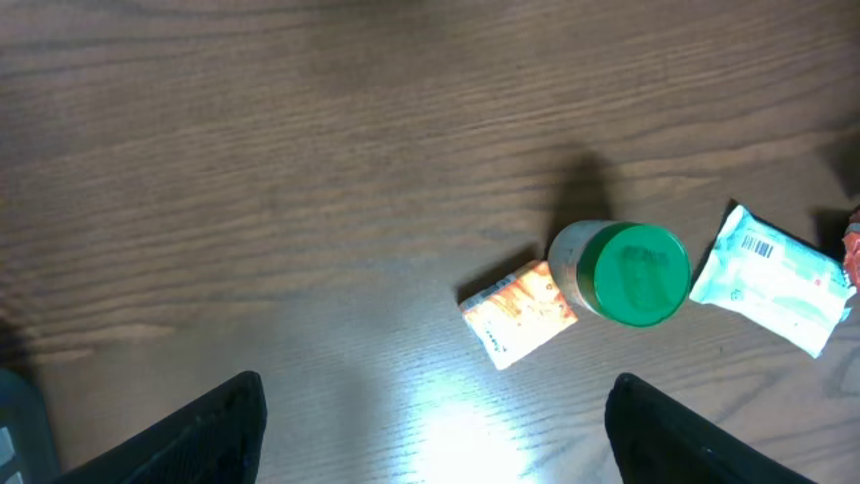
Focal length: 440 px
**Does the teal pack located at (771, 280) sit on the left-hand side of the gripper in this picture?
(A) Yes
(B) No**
(B) No

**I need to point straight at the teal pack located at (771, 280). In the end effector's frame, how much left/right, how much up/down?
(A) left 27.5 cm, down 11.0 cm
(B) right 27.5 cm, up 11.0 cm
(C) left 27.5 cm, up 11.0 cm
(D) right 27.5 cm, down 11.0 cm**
(D) right 27.5 cm, down 11.0 cm

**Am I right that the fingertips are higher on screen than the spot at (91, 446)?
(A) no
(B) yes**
(B) yes

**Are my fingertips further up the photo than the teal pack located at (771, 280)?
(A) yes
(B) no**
(B) no

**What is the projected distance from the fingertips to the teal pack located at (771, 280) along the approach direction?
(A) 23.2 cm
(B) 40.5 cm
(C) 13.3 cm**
(A) 23.2 cm

